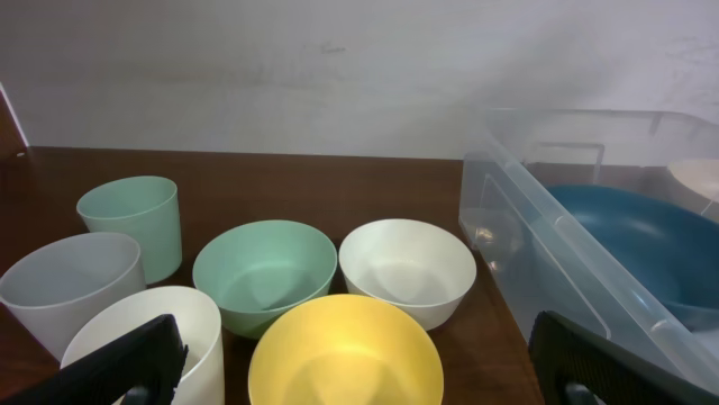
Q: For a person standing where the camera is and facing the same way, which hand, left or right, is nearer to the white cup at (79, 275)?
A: left
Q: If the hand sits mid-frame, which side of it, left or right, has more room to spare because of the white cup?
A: right
